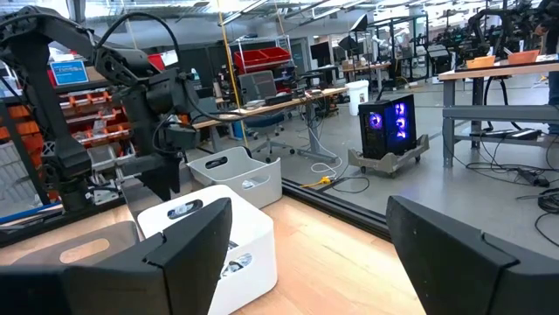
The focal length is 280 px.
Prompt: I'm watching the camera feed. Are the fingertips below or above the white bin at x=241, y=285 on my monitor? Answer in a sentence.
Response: The fingertips appear above the white bin at x=241, y=285 in the photo.

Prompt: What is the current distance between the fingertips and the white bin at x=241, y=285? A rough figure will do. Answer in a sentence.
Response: The distance separating the white bin at x=241, y=285 from the fingertips is 9 inches.

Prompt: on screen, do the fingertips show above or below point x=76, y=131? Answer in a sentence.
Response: In the photo, the fingertips are below point x=76, y=131.

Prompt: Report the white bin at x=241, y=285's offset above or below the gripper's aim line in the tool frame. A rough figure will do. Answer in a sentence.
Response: For the arm to point straight at the white bin at x=241, y=285, its up/down shift in the gripper's own frame is 7 inches down.

